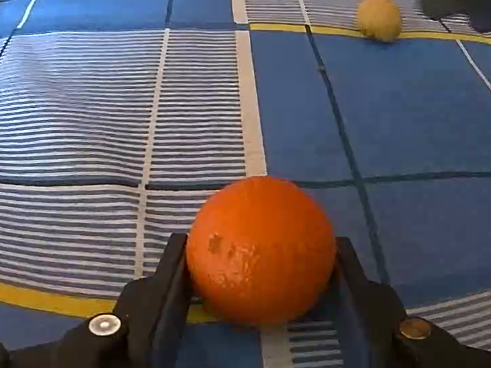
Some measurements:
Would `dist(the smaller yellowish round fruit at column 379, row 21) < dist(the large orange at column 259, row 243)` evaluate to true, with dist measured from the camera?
no
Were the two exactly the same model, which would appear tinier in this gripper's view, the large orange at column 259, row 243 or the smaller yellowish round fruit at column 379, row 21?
the smaller yellowish round fruit
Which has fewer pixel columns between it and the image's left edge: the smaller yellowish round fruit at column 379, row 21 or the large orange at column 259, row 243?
the large orange
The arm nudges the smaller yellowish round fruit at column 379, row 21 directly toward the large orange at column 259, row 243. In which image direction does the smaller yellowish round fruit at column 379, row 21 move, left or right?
left
